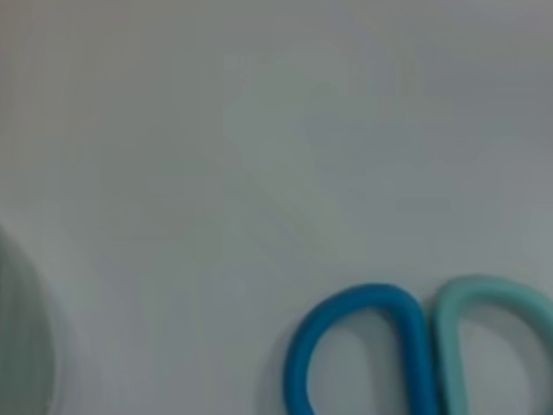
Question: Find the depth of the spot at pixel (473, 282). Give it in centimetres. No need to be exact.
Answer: 20 cm

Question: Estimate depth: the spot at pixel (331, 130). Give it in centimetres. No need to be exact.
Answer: 21 cm

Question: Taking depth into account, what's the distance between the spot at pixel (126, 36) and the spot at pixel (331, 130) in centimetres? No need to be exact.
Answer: 4 cm

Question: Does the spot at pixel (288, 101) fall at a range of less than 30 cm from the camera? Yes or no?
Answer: yes

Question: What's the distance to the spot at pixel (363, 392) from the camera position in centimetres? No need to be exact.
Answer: 20 cm

